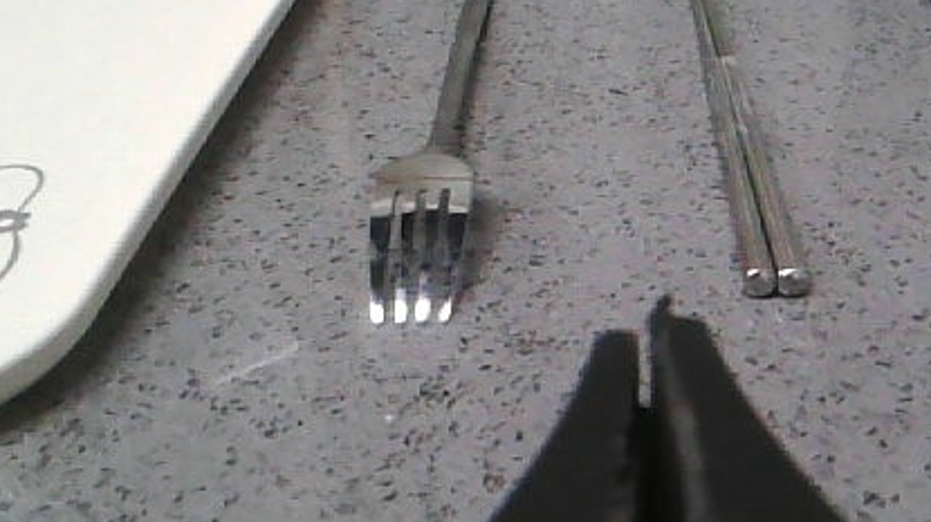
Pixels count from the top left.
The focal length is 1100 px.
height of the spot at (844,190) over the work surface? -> 0.0 in
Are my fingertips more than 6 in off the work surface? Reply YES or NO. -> NO
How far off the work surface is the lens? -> 6.1 in
